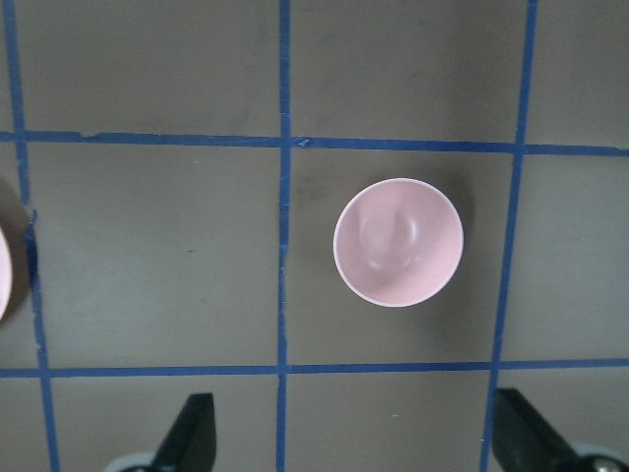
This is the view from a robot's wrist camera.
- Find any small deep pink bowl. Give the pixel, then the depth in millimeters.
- 398,243, 464 mm
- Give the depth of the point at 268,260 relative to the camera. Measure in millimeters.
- 459 mm
